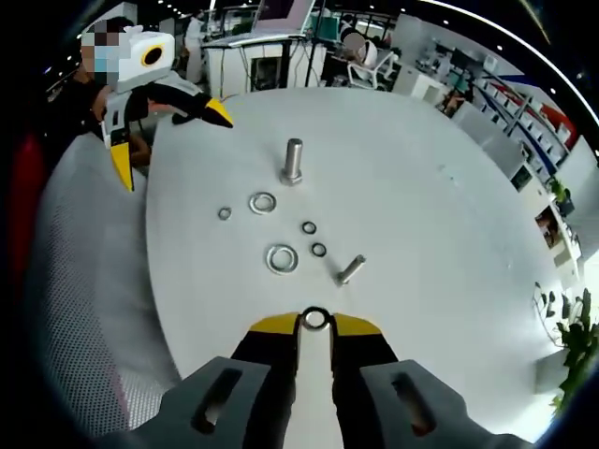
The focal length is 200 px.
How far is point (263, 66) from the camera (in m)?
1.896
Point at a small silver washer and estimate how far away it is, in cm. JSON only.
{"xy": [279, 270], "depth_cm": 20.7}
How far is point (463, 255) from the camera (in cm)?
25.3
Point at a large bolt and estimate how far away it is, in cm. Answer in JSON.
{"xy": [290, 177], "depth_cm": 26.5}
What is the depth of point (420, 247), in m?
0.250
